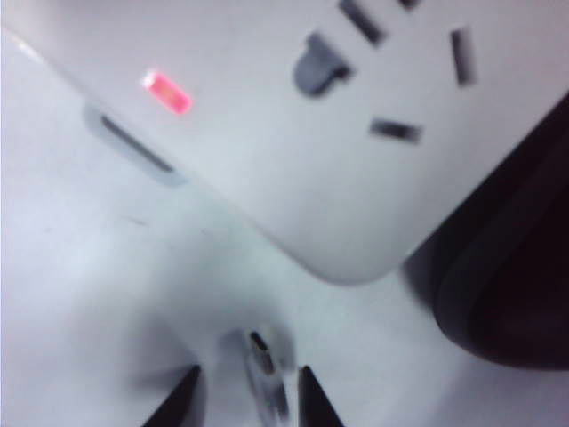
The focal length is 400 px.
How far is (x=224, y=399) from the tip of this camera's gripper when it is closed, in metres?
0.02

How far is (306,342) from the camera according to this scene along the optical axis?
4.24 inches

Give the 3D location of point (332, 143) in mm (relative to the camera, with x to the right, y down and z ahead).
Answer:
(6, -10, 62)

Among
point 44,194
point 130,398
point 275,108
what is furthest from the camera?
point 130,398

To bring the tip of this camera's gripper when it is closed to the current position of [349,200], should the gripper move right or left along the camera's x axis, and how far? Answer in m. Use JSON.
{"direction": "right", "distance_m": 0.019}

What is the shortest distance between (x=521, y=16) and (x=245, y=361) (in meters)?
0.09

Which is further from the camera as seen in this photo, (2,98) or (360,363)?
(360,363)

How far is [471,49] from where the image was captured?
2.41 inches

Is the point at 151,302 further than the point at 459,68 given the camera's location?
Yes

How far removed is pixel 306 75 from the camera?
0.190 ft

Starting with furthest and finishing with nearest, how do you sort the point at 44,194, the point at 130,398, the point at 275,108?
1. the point at 130,398
2. the point at 44,194
3. the point at 275,108

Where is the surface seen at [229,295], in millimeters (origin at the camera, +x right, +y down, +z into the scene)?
(-15, 20, 99)

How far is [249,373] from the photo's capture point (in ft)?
0.35

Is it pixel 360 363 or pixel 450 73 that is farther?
pixel 360 363

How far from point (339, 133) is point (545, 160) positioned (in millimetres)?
41

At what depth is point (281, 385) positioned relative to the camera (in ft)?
0.36

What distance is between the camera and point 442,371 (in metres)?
0.12

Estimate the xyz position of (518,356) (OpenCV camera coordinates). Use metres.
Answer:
(0.050, 0.032, 0.089)

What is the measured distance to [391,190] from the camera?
0.07 m

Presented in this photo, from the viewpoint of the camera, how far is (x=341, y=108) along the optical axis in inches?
2.38

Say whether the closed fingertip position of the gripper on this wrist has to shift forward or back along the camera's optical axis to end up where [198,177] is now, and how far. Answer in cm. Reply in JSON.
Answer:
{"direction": "back", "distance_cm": 3.6}

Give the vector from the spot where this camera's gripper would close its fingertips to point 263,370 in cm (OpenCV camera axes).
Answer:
(0.2, 0.4, 1.0)

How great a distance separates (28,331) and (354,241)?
0.08 meters

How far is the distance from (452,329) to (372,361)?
3.1 centimetres

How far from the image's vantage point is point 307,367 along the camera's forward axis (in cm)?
9.8

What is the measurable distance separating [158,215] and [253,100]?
1.68 inches
